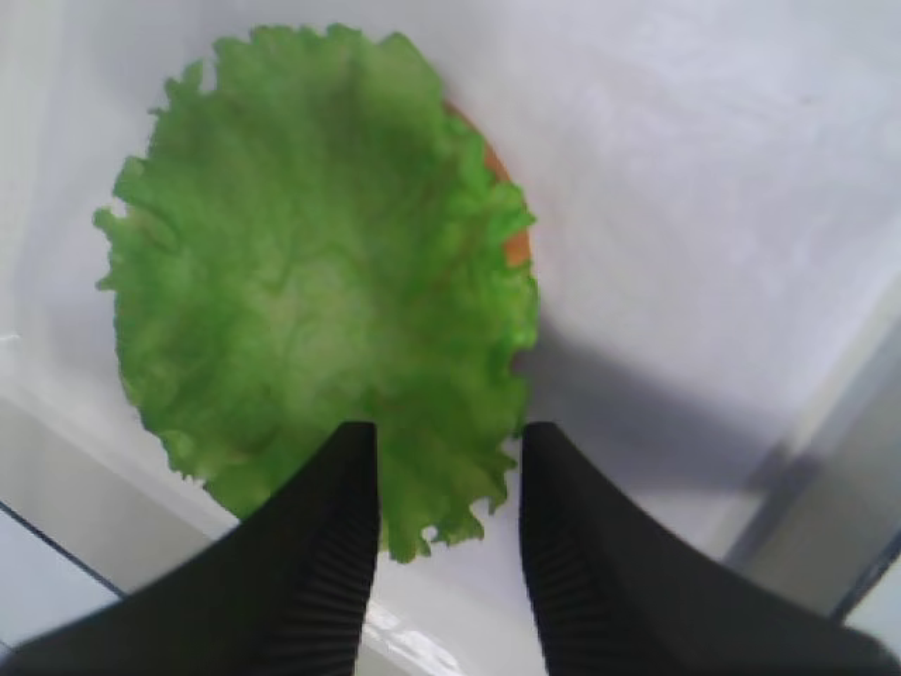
I'm the arm. In my wrist camera, how far is the frilly round lettuce above or below where I'm pointing?
(1) up 2.1 cm
(2) down 2.1 cm
Answer: (1)
sideways move needed to align with the frilly round lettuce?
(1) right 3.1 cm
(2) left 3.1 cm
Answer: (2)
